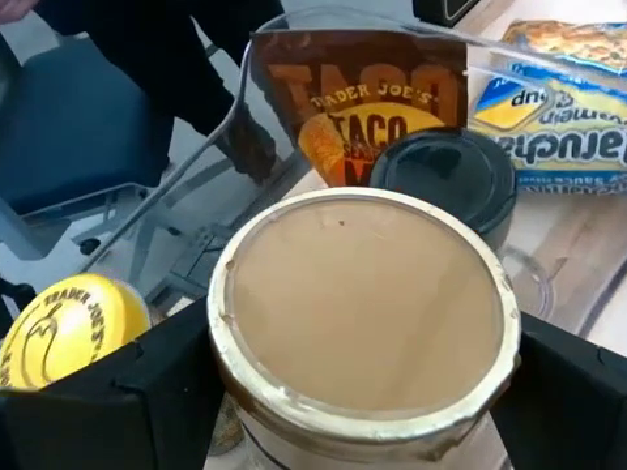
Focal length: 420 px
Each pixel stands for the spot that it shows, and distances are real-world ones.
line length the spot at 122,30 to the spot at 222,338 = 838 mm
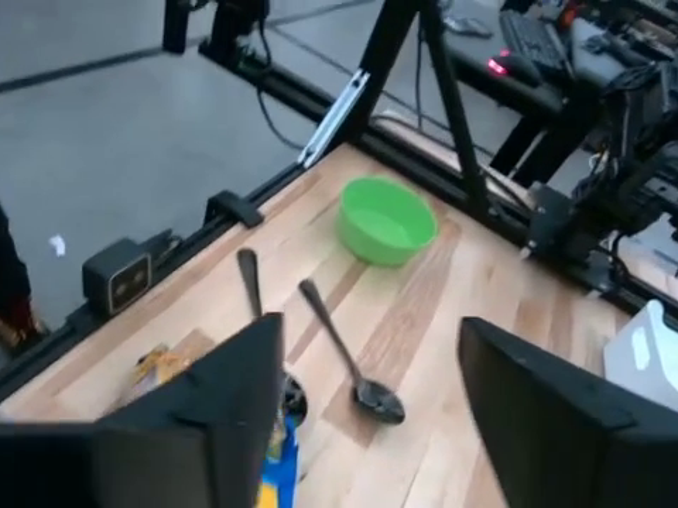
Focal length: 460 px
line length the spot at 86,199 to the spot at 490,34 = 1358 mm
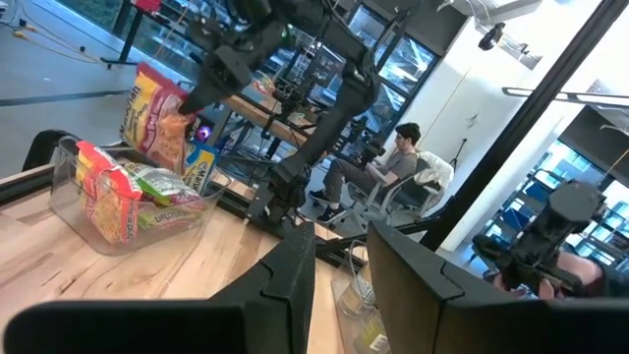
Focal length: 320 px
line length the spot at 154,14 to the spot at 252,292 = 4501 mm
